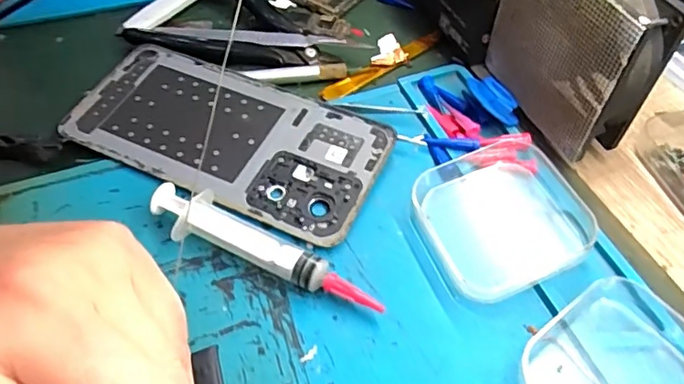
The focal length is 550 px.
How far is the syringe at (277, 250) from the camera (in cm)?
22.8
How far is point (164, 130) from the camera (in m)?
0.269
